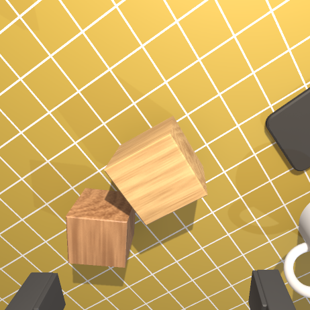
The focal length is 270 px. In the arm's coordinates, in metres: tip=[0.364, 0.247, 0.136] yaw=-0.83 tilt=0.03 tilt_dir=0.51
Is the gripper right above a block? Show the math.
Block: pixel (157, 172)
Spot straight below the gripper: (169, 177)
Error right in the image ≈ -0.009 m
Error up in the image ≈ 0.005 m
Image right, in the arm's axes = (cos(yaw), sin(yaw)) = (cos(-0.83), sin(-0.83)) = (0.675, -0.738)
Image up, in the arm's axes = (-sin(yaw), cos(yaw)) = (0.738, 0.675)
Move = error right × image right + error up × image up = -0.009 × (0.675, -0.738) + 0.005 × (0.738, 0.675) = (-0.002, 0.010) m
New position = tip + move = (0.364, 0.247) + (-0.002, 0.010) = (0.362, 0.257) m
Distance to move = √((-0.002)² + 0.010²) = 0.010 m
Lined up (within 0.02 m)? 0.010 < 0.02, so yes
